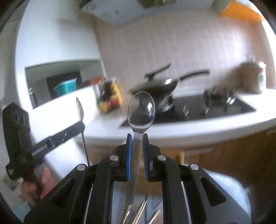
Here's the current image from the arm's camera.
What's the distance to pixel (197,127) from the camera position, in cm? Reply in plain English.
Pixel (197,127) lies at roughly 34.1 centimeters from the camera.
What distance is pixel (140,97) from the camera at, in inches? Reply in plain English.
Pixel (140,97) has a depth from the camera of 5.6 inches.
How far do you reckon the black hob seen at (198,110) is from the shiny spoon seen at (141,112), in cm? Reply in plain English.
The 3D distance between the black hob seen at (198,110) and the shiny spoon seen at (141,112) comes to 43.7 centimeters.
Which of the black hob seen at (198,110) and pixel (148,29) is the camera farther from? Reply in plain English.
Seen from the camera, of the black hob seen at (198,110) and pixel (148,29) the further one is pixel (148,29).
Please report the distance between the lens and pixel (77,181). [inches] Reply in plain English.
The camera is separated from pixel (77,181) by 1.9 inches.
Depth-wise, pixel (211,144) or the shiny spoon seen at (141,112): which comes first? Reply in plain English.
Weighing pixel (211,144) against the shiny spoon seen at (141,112) for camera distance, the nearer is the shiny spoon seen at (141,112).
